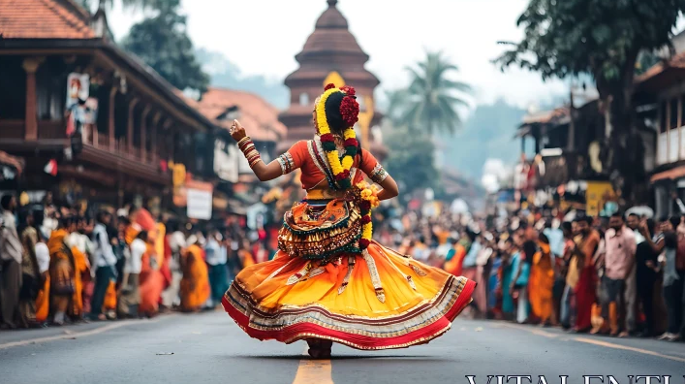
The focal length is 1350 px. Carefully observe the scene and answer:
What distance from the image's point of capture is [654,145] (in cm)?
3993

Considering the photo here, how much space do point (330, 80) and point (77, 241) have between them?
55.5 metres

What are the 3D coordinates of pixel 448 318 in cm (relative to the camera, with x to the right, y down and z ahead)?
(86, 103, 1104)

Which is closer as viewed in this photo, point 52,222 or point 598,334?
point 598,334

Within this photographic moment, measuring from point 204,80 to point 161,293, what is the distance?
4039 centimetres

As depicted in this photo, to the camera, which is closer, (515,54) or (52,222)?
(52,222)

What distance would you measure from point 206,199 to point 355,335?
32788 millimetres

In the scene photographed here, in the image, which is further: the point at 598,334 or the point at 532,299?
the point at 532,299

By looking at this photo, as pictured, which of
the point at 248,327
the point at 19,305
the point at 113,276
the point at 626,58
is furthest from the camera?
the point at 626,58

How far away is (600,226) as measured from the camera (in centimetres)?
2386

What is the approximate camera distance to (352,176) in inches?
449

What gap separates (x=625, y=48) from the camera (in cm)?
2986

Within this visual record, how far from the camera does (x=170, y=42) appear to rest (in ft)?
216

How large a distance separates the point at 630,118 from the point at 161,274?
13.0m

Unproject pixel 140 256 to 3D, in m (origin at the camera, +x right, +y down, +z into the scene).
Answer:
(-3.65, 1.17, 24.43)

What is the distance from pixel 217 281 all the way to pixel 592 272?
44.6 ft

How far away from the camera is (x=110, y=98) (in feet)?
124

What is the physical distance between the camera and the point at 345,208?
11297mm

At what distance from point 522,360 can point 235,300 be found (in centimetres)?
246

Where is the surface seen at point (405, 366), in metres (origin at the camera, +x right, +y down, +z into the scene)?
(0.48, 1.31, 10.19)

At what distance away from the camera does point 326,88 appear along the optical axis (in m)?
11.4

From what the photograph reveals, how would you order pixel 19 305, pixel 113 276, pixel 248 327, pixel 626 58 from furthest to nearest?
1. pixel 626 58
2. pixel 113 276
3. pixel 19 305
4. pixel 248 327

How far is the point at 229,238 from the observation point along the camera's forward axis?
37.1 metres
